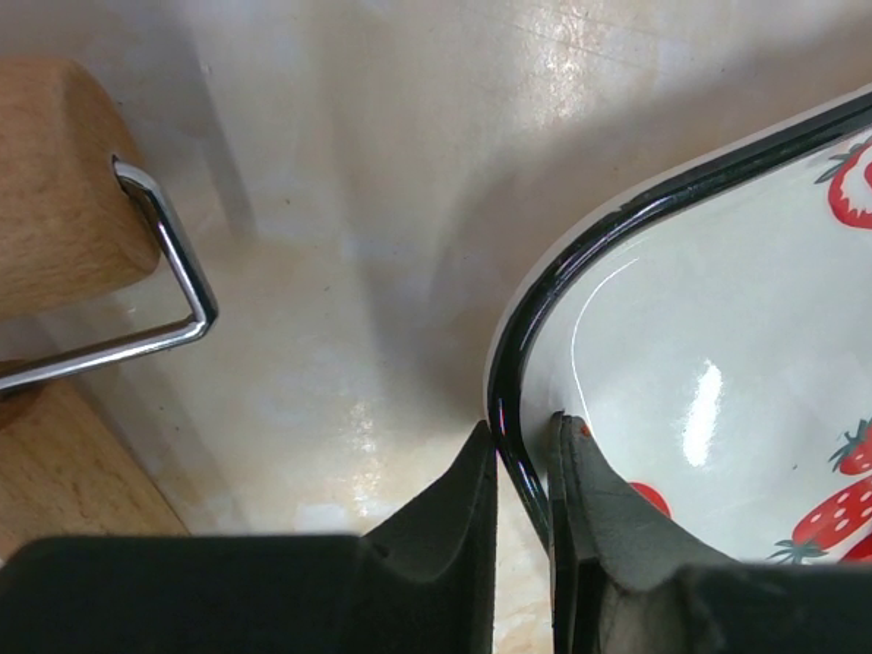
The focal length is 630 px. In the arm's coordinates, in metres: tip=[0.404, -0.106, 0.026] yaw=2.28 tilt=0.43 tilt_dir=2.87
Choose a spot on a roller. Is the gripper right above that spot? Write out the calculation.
Roller: at (41, 226)
Going straight down, the gripper lands at: (531, 430)
Offset right in the picture ≈ -0.066 m
Offset up in the picture ≈ 0.075 m
Picture right, in the arm's axes = (cos(yaw), sin(yaw)) = (cos(2.28), sin(2.28)) = (-0.651, 0.759)
Picture up, in the arm's axes = (-sin(yaw), cos(yaw)) = (-0.759, -0.651)
Move = offset right * picture right + offset up * picture up = -0.066 * (-0.651, 0.759) + 0.075 * (-0.759, -0.651) = (-0.014, -0.099) m
Target = tip + move = (0.404, -0.106) + (-0.014, -0.099) = (0.390, -0.205) m
Distance to move = sqrt((-0.014)^2 + (-0.099)^2) = 0.100 m
Lined up (within 0.02 m)? 0.100 >= 0.02, so no
